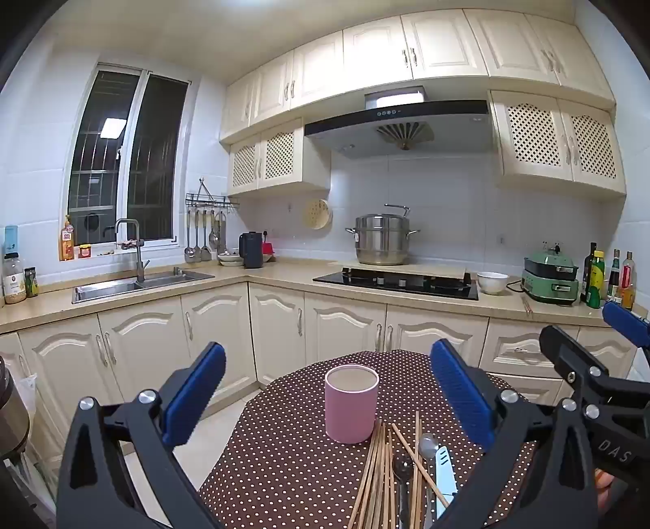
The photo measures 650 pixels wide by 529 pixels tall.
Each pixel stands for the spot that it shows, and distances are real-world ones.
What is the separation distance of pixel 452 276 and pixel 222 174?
1.61 meters

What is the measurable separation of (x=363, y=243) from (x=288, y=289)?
0.39 metres

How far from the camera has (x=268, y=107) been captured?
1232 millimetres

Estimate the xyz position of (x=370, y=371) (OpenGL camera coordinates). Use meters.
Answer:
(0.062, -0.140, -0.336)

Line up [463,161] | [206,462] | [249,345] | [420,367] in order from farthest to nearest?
[249,345]
[463,161]
[206,462]
[420,367]

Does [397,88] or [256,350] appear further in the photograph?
[256,350]

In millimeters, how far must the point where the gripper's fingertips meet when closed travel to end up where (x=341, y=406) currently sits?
210

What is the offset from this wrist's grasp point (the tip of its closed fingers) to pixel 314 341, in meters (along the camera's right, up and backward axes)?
(-0.055, -0.263, -0.945)

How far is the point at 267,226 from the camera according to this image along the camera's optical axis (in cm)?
185.0

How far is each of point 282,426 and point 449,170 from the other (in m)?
1.32

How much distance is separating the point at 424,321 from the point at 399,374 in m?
0.38

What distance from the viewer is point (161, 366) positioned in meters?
0.84

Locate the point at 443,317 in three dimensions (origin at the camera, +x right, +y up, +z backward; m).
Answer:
(0.391, -0.149, -0.774)

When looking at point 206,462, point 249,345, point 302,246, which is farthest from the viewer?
point 302,246

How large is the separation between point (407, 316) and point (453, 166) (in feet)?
2.78

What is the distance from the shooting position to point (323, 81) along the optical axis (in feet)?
3.32

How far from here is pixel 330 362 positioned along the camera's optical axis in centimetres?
53.7

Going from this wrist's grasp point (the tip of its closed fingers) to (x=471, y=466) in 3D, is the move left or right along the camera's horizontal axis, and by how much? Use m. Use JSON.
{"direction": "right", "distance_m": 0.195}

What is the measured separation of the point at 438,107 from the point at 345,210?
0.86 meters

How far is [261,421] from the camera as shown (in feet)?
1.11

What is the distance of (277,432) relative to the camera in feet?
1.04

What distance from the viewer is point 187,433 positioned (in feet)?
0.22

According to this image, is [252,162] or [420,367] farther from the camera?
[252,162]

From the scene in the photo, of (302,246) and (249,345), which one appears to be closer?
(249,345)

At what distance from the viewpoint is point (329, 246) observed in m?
1.58

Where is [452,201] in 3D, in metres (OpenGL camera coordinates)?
(0.648, 0.371, -1.146)

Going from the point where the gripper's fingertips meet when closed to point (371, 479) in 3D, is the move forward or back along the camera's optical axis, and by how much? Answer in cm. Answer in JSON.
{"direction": "forward", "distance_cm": 9.5}
